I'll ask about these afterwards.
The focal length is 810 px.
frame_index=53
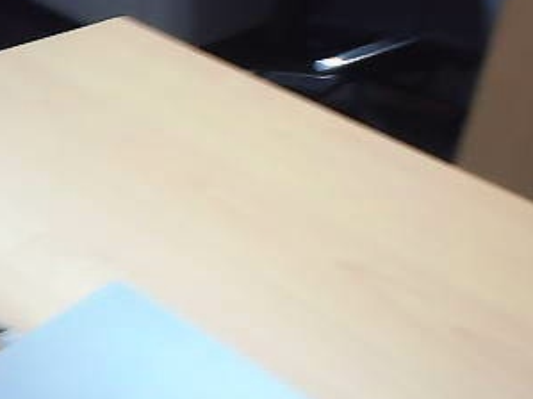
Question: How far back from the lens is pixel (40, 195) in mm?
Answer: 669 millimetres

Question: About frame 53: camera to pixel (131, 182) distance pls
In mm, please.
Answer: 704 millimetres

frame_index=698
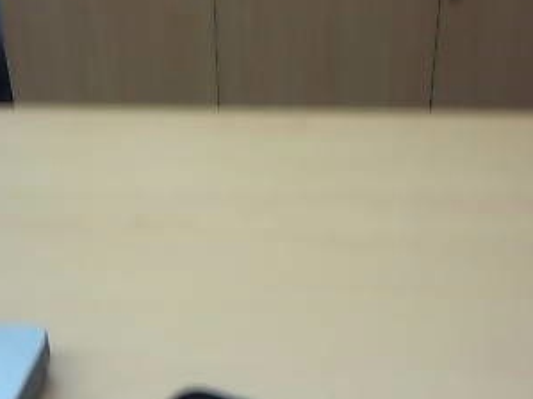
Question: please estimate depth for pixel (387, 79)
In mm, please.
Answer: 1945 millimetres

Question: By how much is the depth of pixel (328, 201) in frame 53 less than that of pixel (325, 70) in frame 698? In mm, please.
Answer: 1220 millimetres

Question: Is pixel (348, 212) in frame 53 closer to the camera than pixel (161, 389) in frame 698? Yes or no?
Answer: No

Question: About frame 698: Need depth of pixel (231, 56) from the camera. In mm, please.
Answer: 1941 millimetres

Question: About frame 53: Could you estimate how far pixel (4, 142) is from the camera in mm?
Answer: 733 millimetres

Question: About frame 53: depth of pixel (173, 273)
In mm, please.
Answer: 607 millimetres

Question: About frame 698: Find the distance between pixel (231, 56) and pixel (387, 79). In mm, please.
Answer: 378 millimetres

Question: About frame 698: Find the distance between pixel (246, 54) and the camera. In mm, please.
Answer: 1936 millimetres

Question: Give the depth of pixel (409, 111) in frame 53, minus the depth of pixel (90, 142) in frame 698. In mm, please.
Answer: 1753 millimetres

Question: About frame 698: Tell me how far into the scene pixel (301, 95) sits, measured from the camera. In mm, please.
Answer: 1973 millimetres

